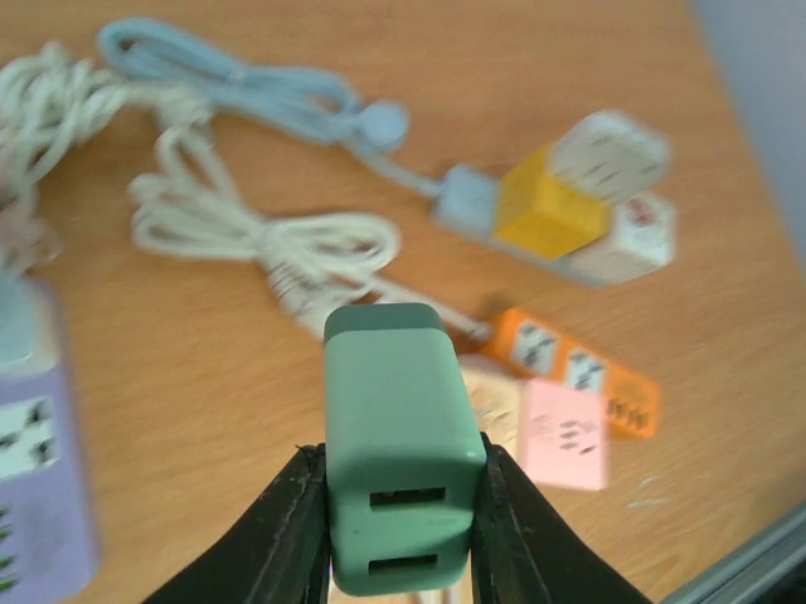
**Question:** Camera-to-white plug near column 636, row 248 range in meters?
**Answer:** 0.362 m

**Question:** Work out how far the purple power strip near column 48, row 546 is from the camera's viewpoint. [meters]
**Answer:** 0.231 m

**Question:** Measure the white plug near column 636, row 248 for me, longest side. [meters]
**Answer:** 0.078 m

